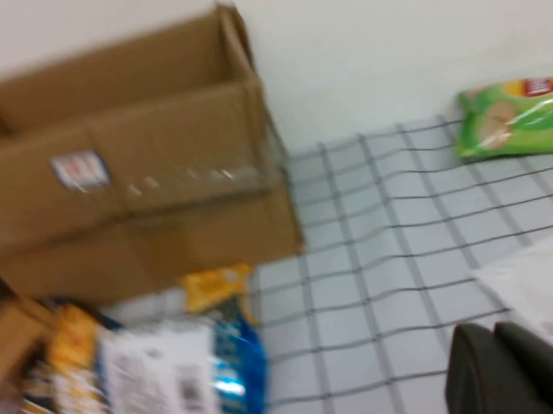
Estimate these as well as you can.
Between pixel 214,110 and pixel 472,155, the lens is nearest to pixel 214,110.
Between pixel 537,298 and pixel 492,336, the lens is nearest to pixel 492,336.
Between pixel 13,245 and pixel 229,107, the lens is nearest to pixel 229,107.
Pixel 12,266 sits 488 millimetres from the camera.
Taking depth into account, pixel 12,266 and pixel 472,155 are 459 millimetres apart.
